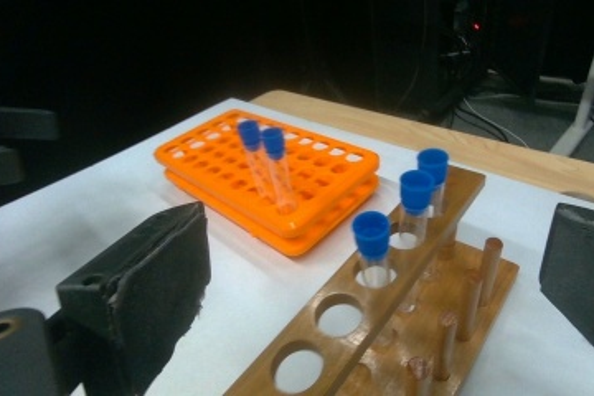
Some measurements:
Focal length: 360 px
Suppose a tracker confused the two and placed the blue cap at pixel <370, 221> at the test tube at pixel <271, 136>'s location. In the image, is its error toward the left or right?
left
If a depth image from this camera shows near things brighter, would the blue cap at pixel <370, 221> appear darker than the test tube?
no
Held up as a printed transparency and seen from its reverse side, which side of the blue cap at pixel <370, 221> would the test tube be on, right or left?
right
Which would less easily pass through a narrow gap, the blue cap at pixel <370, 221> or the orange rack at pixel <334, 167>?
the orange rack
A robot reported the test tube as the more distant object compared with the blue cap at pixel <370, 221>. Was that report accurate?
yes
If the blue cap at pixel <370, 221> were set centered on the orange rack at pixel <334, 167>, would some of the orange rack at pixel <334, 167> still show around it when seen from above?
yes
